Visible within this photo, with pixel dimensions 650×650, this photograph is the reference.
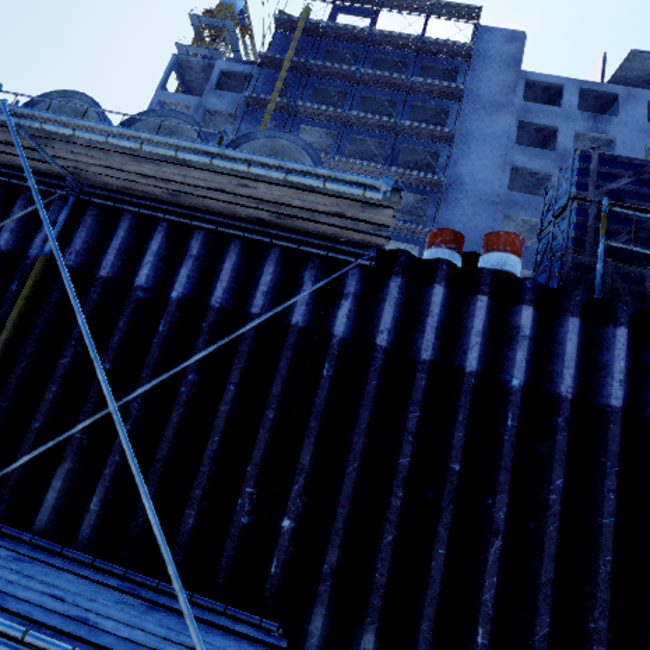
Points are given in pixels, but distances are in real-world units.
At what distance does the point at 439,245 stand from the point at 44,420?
18.0 feet

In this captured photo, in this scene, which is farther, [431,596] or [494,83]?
[494,83]

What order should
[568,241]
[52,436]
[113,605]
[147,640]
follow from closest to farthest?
1. [147,640]
2. [113,605]
3. [52,436]
4. [568,241]

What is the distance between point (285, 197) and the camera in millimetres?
4580

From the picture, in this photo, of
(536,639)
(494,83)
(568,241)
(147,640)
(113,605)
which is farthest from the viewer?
(494,83)

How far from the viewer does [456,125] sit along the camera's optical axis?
3145 centimetres

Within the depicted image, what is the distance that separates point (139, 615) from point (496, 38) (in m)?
43.5

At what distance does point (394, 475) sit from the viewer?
188 inches

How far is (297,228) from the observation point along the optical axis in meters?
5.22

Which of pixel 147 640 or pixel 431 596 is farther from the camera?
pixel 431 596

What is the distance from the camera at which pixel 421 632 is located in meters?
4.44

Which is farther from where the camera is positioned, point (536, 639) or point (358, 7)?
point (358, 7)

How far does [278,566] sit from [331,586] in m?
0.55

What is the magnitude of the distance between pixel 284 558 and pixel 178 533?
1.11 meters

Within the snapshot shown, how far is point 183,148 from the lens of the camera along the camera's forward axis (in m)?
4.09

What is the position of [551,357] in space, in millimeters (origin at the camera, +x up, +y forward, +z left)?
(-330, 5140, -2497)

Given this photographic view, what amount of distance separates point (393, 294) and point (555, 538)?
289 cm

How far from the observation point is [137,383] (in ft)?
16.5

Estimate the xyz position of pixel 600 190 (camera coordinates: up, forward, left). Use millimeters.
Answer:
(1964, 6533, -3947)

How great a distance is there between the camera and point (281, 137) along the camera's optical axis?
6.49 m

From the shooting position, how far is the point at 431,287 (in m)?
5.30

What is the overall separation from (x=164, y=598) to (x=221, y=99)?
3736cm

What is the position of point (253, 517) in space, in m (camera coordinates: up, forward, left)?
(-1.98, 4.77, 0.76)
